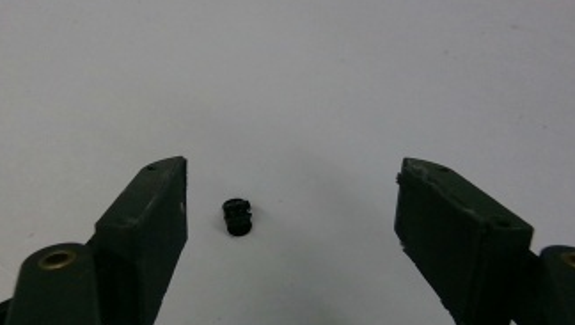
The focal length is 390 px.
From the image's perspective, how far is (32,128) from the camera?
173mm

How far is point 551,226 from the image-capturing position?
0.178 metres

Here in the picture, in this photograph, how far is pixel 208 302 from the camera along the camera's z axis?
146 mm

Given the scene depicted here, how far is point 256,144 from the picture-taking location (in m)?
0.182

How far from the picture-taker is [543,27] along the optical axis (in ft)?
0.795

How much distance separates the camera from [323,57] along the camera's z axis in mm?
212

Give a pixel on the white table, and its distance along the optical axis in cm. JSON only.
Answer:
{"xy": [343, 61], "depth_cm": 21.2}

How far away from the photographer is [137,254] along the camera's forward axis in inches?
2.56

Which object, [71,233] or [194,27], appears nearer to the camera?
[71,233]

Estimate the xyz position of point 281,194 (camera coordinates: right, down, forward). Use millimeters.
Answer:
(-3, 14, 171)

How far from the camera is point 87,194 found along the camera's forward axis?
0.161 m

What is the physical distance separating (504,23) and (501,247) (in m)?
0.216

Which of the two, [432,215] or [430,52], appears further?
[430,52]

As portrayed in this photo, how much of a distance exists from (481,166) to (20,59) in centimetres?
23.9

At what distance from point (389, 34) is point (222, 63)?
9.8 centimetres

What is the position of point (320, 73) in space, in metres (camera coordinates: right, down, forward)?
(0.017, -0.047, 0.207)

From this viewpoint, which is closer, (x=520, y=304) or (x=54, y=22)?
(x=520, y=304)

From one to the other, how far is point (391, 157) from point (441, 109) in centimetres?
4.2
